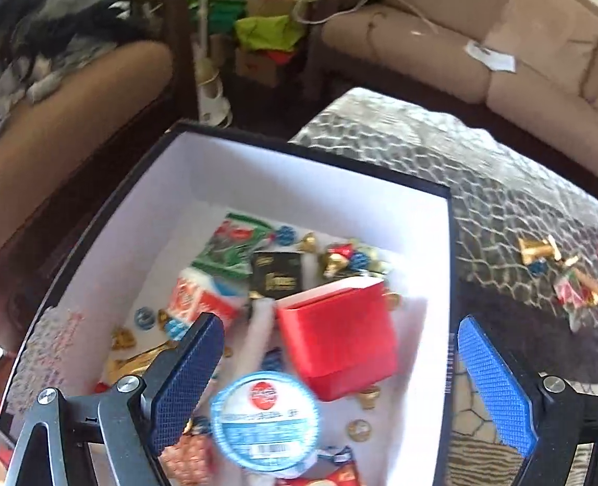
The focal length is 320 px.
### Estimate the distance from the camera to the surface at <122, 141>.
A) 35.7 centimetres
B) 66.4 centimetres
B

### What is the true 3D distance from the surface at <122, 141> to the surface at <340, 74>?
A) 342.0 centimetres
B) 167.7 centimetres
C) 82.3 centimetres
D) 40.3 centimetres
C

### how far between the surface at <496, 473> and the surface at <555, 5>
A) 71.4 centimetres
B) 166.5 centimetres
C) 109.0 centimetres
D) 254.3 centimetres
B

